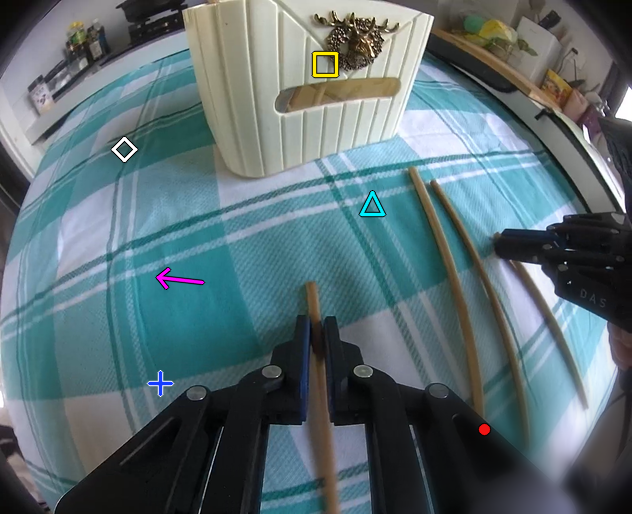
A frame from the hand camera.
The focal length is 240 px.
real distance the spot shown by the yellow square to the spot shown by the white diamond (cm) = 22.3
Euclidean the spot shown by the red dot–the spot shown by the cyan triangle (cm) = 14.6
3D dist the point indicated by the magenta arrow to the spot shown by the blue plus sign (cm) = 6.5
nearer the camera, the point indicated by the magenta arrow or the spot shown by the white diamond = point indicated by the magenta arrow
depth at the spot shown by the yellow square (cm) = 10.3
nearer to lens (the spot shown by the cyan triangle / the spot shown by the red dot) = spot shown by the red dot
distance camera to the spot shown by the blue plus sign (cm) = 10.4
